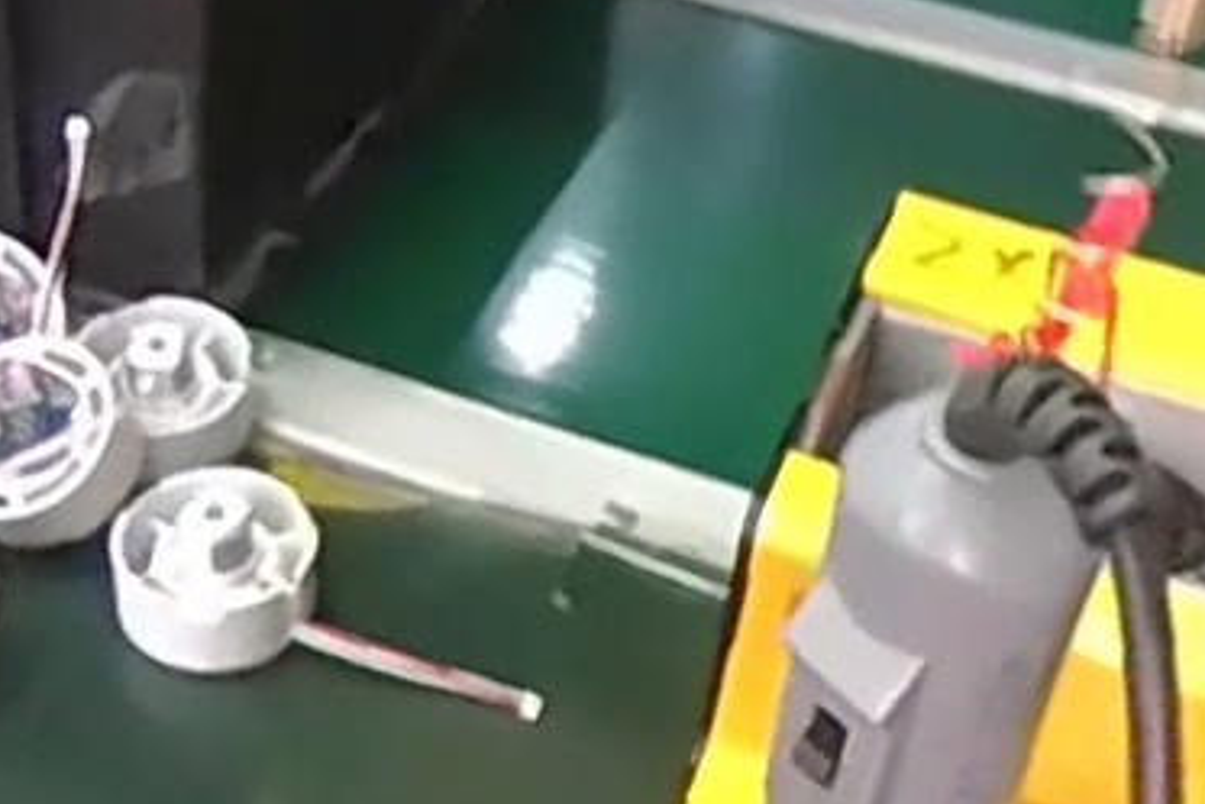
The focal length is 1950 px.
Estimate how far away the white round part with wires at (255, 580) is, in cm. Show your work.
Edges: (124, 637), (539, 696)
Real span ≈ 11.4 cm
Span in the image = √((539 - 124)² + (696 - 637)²) = 419 px
Distance = focal length · real span / span in the image = 1950 · 11.4 / 419 = 53.1 cm
